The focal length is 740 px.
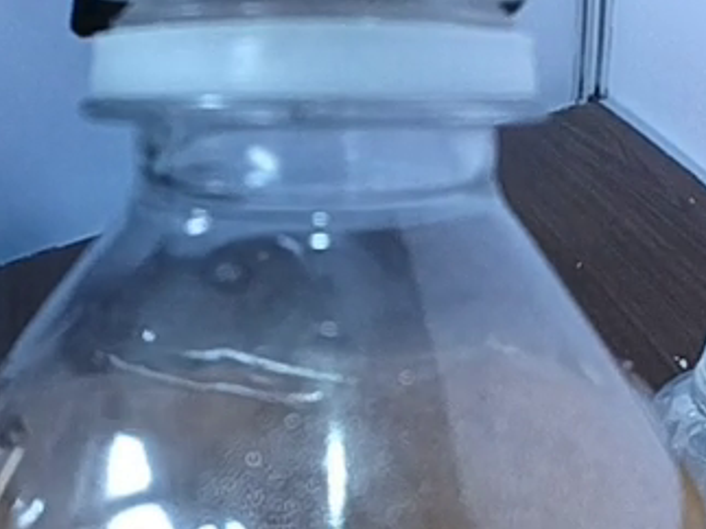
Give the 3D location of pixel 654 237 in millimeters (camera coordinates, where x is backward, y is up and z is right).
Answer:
(-615, 27, 264)

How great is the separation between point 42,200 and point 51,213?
0.059 ft

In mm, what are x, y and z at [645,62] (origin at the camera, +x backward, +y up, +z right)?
(-750, 222, 320)

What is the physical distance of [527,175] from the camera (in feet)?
2.294

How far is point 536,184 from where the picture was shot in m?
0.686

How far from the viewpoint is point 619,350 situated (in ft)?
1.695

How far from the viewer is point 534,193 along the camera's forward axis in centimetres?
67.5

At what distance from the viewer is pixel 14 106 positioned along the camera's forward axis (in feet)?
2.082

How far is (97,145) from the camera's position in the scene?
681 millimetres

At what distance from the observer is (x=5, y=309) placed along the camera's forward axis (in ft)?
2.009

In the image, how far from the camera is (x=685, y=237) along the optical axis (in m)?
0.610

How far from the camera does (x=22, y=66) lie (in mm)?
615

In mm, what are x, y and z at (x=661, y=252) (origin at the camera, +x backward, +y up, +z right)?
(-599, 14, 263)
